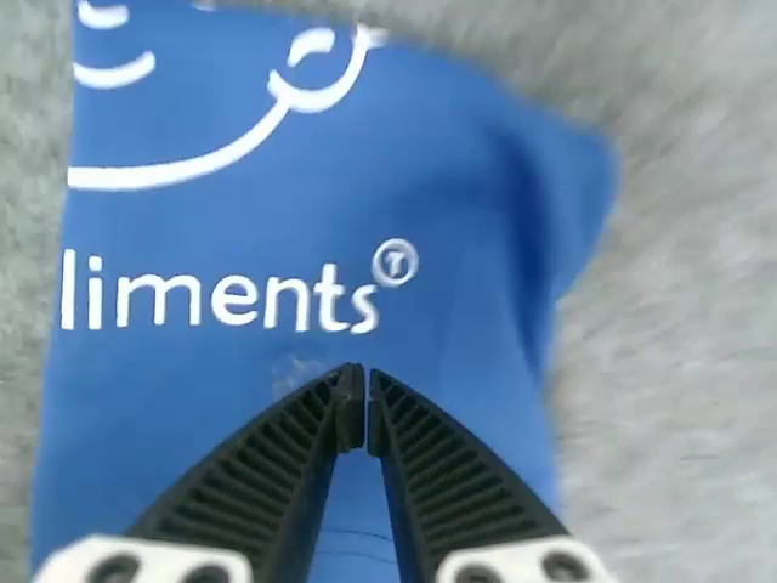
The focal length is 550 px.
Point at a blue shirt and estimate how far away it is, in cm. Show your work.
Pixel: (304, 184)
Endpoints: (60, 280), (552, 323)
Apparent size = √((552 - 60)² + (323 - 280)²) = 494 px
True size ≈ 14.3 cm
Distance from the camera = focal length · true size / apparent size = 550 · 14.3 / 494 = 15.9 cm
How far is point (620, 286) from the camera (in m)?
0.193
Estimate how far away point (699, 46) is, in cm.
17.9
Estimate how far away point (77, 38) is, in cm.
14.1
